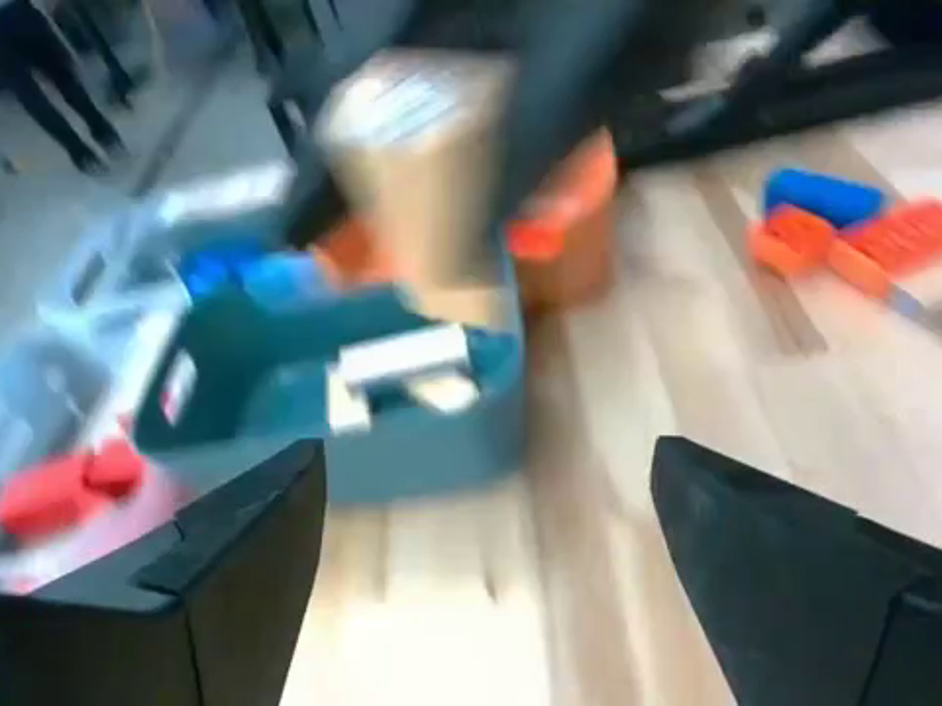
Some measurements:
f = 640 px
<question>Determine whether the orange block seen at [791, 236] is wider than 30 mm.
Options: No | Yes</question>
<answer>Yes</answer>
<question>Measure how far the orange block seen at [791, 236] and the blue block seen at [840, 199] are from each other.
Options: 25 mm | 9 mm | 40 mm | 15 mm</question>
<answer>40 mm</answer>
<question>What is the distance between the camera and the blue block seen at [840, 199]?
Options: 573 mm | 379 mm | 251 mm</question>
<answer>379 mm</answer>
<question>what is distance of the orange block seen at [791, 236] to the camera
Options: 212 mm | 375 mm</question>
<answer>375 mm</answer>
